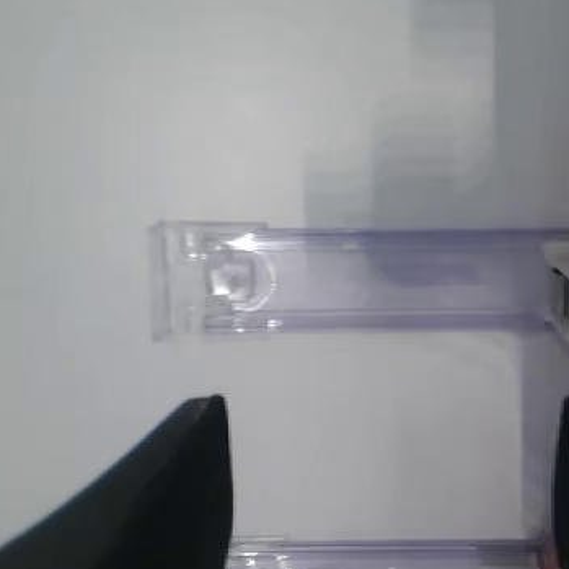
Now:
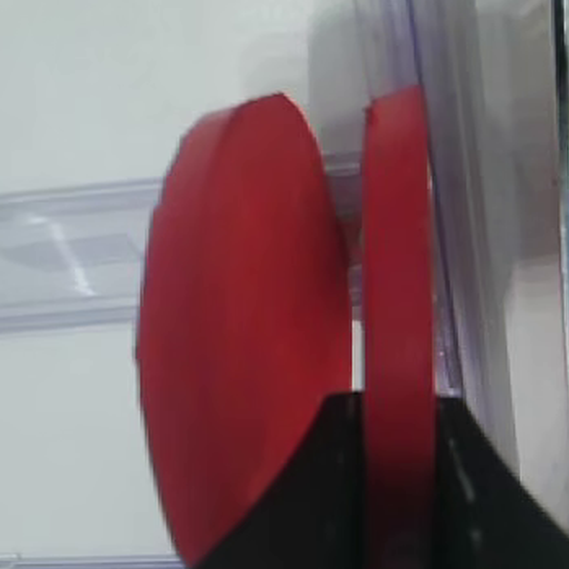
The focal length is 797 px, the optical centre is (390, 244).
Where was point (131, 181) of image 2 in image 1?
[486, 226]
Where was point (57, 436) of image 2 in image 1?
[361, 423]
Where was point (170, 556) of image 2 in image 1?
[416, 541]
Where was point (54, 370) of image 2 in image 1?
[379, 366]
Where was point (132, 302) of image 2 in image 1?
[458, 315]
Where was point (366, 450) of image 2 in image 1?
on the gripper
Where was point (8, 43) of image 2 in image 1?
[436, 127]
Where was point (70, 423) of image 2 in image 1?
[376, 412]
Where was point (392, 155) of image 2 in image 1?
out of view
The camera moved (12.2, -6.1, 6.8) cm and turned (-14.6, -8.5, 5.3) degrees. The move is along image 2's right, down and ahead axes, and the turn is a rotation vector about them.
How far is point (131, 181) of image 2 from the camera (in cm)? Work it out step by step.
Match in image 1: (486, 226)
Lens distortion: small
With the camera's turn undone = (486, 226) rotated by (14.6, 8.5, -5.3) degrees = (604, -2)
Shift in x = 604 - 131 = 473 px
Pixels from centre = 604 - 390 = 214 px
Depth = (focal length × move right - pixels from centre × move ahead) / shift = (797 × 12.2 - 214 × 6.8) / 473 = (9723.4 - 1455.2) / 473 = 8268.2 / 473 = 17.5 cm
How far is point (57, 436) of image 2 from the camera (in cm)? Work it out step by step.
Match in image 1: (361, 423)
Lens distortion: small
With the camera's turn undone = (361, 423) rotated by (14.6, 8.5, -5.3) degrees = (486, 214)
Shift in x = 486 - 57 = 429 px
Pixels from centre = 486 - 390 = 96 px
Depth = (focal length × move right - pixels from centre × move ahead) / shift = (797 × 12.2 - 96 × 6.8) / 429 = (9723.4 - 652.8) / 429 = 9070.6 / 429 = 21.1 cm
